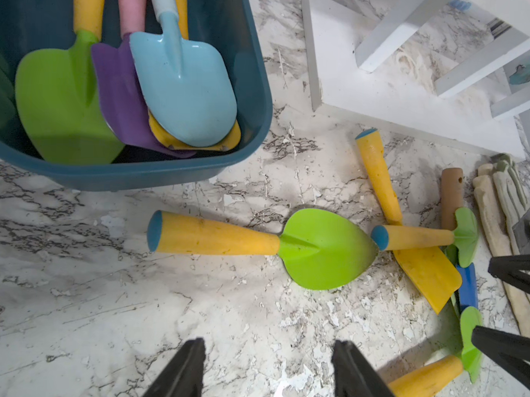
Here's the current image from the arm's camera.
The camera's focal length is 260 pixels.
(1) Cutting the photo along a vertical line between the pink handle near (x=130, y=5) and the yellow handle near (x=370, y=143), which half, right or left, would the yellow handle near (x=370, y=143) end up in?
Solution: right
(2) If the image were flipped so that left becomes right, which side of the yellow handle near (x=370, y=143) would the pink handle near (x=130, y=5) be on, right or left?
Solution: right
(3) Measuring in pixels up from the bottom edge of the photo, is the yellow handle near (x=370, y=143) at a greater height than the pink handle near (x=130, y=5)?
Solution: no
